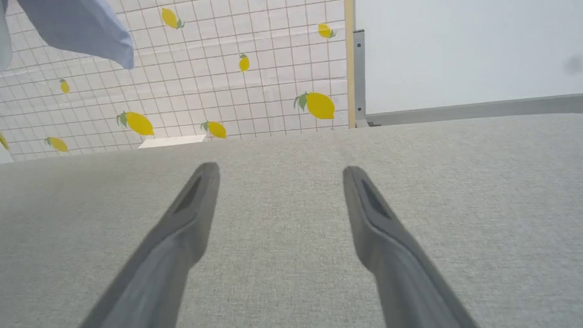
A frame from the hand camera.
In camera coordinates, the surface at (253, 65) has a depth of 31.7 inches.
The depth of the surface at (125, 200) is 12.9 inches.
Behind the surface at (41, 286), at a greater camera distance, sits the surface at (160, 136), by 27.6 inches.
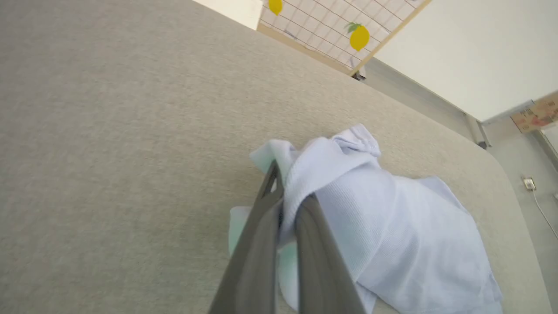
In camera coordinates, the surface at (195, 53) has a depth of 9.6 inches.
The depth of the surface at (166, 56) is 8.9 inches.
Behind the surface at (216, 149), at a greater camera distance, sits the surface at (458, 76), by 32.4 inches.
